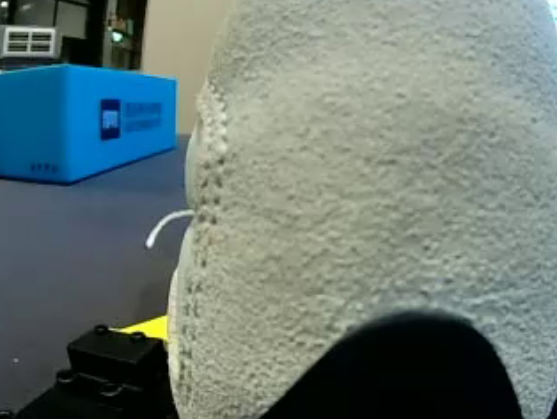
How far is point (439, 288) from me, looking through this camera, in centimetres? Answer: 4.1 cm
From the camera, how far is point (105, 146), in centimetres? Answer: 48.3 cm
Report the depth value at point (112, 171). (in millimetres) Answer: 490 mm
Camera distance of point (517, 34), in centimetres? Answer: 4.0 cm
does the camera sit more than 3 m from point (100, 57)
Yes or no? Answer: yes
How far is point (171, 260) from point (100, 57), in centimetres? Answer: 663.5 cm
